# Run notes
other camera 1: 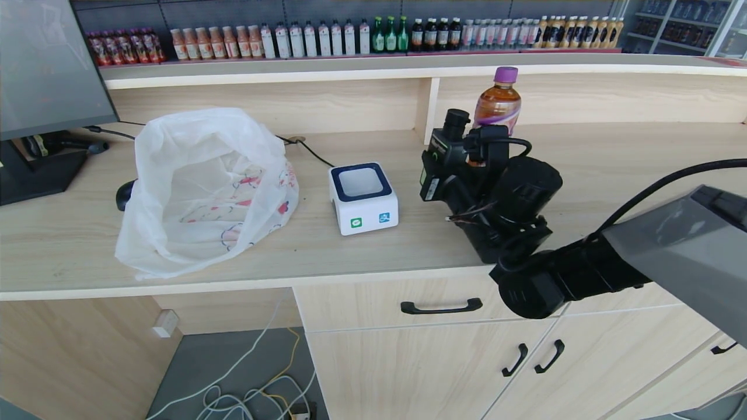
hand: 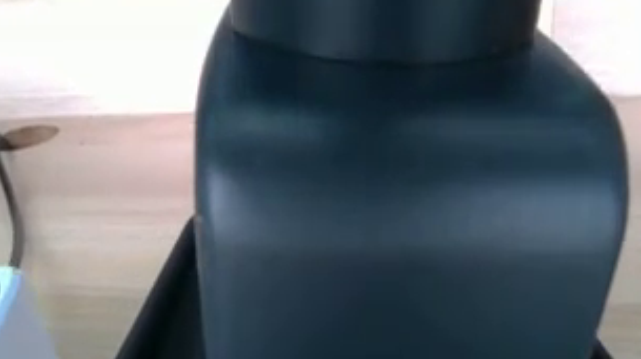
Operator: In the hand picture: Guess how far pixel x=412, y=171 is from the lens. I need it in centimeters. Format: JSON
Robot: {"result_cm": 5.5}
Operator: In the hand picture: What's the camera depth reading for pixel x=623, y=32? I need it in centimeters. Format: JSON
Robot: {"result_cm": 39.8}
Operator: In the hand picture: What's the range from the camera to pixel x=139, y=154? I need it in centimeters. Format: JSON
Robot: {"result_cm": 43.3}
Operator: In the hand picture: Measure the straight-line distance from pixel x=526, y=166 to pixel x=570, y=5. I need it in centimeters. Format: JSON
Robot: {"result_cm": 37.8}
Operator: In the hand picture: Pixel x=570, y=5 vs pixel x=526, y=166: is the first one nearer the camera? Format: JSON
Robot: {"result": false}
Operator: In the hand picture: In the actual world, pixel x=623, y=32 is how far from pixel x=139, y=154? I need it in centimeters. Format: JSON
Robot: {"result_cm": 29.4}
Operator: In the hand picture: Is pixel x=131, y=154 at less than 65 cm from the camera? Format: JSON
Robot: {"result": true}
